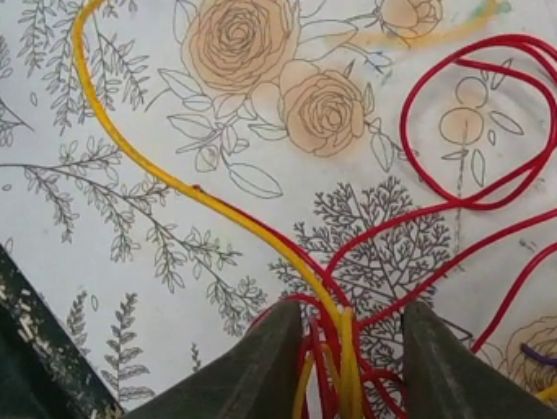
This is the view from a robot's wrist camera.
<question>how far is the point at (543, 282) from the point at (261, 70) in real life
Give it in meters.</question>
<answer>They're about 0.109 m apart.</answer>
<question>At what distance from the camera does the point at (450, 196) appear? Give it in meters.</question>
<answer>Estimated at 0.179 m.</answer>
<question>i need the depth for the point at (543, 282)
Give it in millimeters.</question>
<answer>The depth is 165 mm.</answer>
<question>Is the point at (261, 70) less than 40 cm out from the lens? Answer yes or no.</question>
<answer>Yes</answer>
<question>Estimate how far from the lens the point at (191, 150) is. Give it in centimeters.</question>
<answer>About 21.6 cm.</answer>
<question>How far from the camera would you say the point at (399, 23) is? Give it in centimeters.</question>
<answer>Looks like 19.2 cm.</answer>
